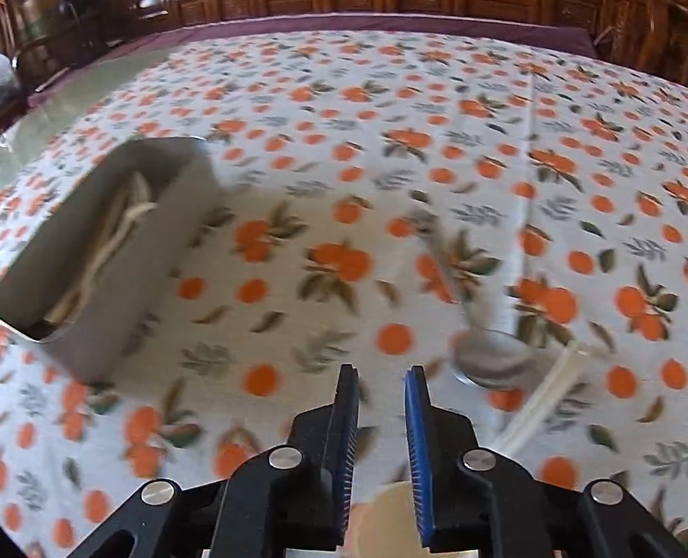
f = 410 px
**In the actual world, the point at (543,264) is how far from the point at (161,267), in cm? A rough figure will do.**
27

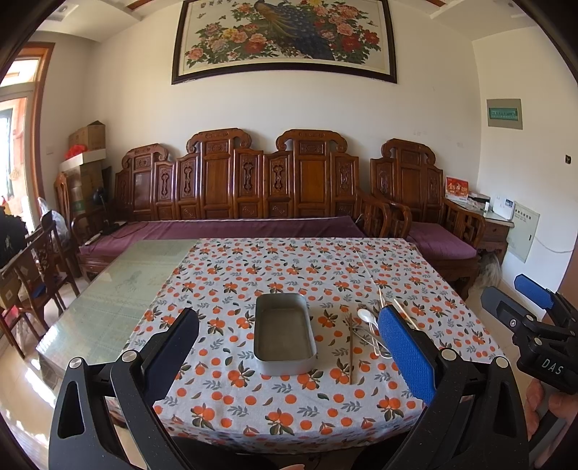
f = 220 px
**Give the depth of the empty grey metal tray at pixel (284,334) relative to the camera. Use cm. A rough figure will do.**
49

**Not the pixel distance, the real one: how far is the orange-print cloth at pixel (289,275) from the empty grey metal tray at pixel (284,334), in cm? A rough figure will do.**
26

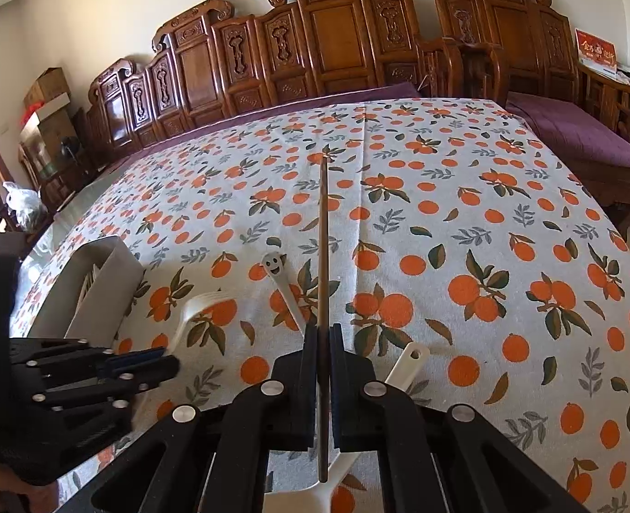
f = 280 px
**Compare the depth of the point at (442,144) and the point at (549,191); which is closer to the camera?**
point at (549,191)

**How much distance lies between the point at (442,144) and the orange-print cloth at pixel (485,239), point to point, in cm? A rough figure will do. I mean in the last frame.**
20

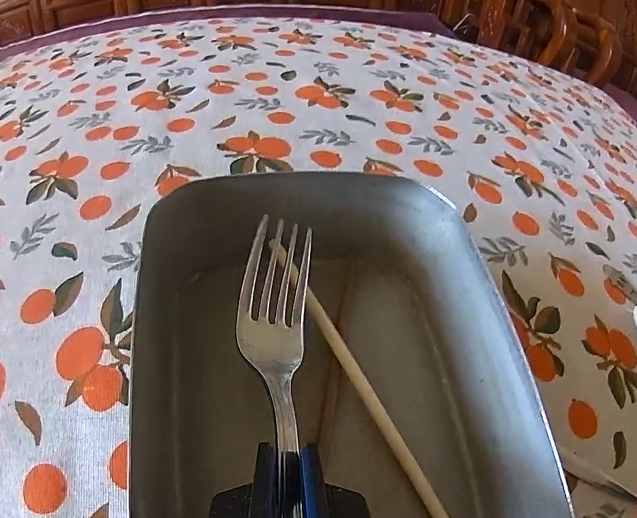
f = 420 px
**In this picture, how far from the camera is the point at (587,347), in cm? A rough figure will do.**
20

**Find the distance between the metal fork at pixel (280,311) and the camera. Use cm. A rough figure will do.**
16

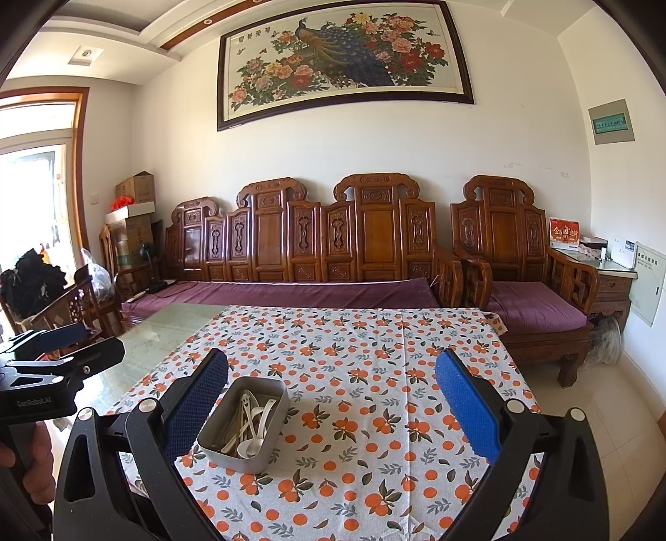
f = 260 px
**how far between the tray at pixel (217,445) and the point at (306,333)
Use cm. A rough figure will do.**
45

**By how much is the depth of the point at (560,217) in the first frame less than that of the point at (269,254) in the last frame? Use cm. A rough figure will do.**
138

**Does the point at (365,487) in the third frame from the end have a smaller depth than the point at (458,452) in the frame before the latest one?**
Yes.

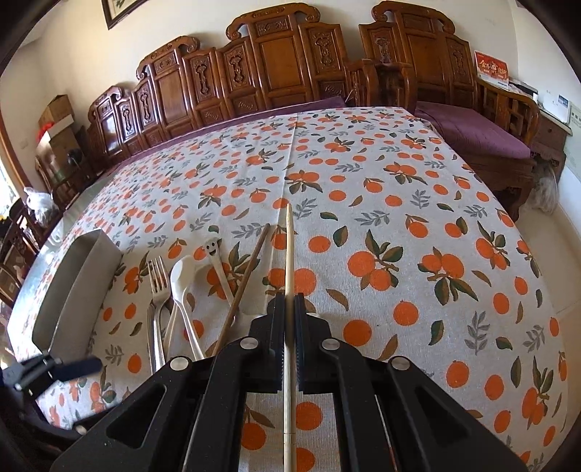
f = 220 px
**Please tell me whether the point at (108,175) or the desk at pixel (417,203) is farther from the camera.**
point at (108,175)

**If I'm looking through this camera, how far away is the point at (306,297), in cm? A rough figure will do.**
18

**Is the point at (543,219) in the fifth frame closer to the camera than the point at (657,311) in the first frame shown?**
No.

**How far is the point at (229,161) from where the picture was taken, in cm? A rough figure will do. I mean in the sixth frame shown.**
39

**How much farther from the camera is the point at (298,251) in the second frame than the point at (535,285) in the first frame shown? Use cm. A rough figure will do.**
63

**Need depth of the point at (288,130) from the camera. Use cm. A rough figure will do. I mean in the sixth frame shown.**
45

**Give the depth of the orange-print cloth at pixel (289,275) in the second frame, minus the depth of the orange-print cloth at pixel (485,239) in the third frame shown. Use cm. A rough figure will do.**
51

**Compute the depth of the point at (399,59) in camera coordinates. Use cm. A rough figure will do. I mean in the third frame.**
93

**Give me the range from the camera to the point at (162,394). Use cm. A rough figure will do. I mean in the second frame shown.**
7

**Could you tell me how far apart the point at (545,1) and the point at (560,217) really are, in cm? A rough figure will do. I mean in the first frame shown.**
107

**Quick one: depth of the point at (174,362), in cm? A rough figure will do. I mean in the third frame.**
18

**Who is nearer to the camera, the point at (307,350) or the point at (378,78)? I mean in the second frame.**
point at (307,350)

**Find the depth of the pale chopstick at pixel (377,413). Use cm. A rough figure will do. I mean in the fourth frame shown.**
15

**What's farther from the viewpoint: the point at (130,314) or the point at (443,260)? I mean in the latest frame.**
point at (130,314)

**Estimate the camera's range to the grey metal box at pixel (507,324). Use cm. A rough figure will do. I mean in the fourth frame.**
13

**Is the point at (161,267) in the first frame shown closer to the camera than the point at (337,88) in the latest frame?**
Yes.

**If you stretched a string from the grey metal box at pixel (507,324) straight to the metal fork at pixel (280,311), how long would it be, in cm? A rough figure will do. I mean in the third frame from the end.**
8

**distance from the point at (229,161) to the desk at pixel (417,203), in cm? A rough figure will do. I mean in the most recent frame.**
33

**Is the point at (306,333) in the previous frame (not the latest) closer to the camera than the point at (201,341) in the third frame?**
No.

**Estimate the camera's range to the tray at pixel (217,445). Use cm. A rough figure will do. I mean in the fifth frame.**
37

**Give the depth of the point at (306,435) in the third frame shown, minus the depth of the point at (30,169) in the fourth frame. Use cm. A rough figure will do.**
-19

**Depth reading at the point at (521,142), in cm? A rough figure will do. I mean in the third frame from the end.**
35

